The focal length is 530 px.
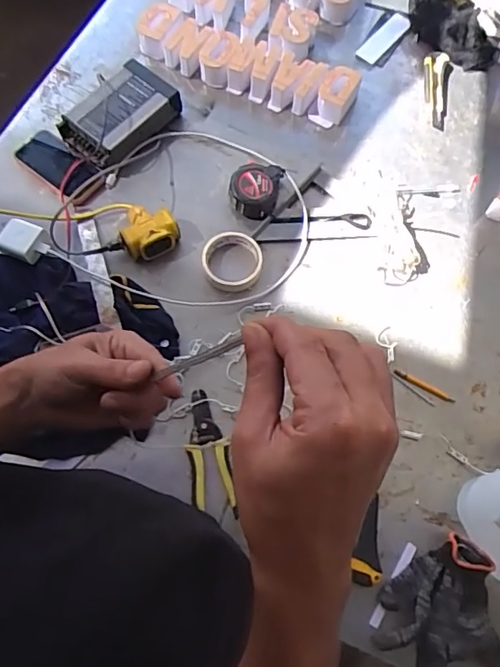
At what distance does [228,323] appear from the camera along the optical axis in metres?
0.78

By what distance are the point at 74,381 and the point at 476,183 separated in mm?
790

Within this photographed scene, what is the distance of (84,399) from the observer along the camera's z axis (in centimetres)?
40.4

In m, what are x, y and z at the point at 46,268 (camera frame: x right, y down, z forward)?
(-0.307, -0.098, 0.803)

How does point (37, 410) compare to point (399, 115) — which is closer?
point (37, 410)

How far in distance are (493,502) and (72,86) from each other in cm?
97.2

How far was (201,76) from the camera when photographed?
38.39 inches

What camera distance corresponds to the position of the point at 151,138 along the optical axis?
0.93 metres

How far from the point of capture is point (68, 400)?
407 mm

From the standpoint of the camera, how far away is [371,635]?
648mm

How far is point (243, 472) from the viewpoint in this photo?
253 mm

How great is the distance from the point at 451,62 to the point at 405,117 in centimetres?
17.1

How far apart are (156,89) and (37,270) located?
1.232ft

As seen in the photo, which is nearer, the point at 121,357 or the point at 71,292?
the point at 121,357

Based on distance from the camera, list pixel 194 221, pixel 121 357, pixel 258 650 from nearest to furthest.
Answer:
pixel 258 650 → pixel 121 357 → pixel 194 221

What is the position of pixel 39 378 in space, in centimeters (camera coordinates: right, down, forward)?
(-15.8, 3.4, 39.9)

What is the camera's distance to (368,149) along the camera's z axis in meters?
0.91

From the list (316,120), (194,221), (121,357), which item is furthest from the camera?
(316,120)

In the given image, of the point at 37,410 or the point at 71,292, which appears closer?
the point at 37,410

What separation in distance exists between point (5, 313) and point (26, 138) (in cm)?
34.4

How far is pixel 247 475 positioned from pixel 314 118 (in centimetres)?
83.7

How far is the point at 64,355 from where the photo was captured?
0.40 meters

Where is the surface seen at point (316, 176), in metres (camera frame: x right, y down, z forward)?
(0.111, -0.260, 0.882)
